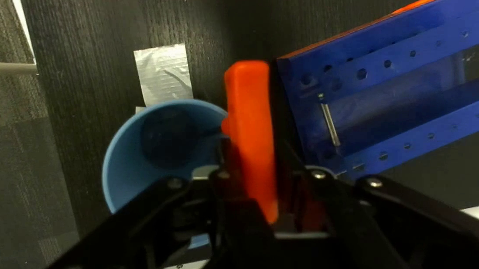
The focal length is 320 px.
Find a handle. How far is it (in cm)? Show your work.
Position in the image: (249, 101)
Edge pixels: (232, 143), (274, 141)
Size in the image = √((274 - 232)² + (143 - 141)²) = 42 px
Real size ≈ 1.9 cm
Distance from the camera = focal length × real size / size in the image = 320 × 1.9 / 42 = 14.5 cm
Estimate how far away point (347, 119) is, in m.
0.323
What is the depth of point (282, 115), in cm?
32.2
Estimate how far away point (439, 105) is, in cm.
30.9
